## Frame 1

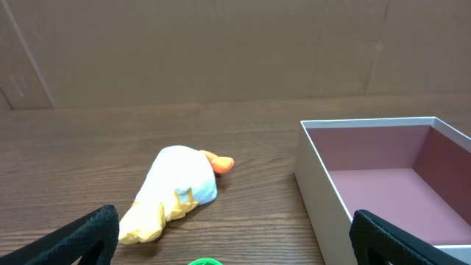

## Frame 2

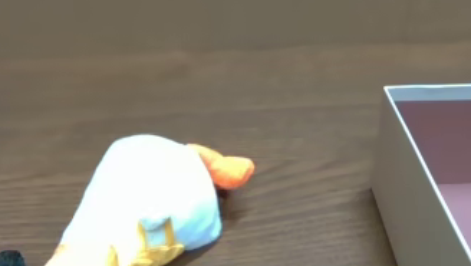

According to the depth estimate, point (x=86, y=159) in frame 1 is 16.4 inches from the camera.
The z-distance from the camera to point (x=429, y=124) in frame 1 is 13.1 inches.
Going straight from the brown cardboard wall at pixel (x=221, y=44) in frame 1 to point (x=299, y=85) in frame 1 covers 8.6 inches.
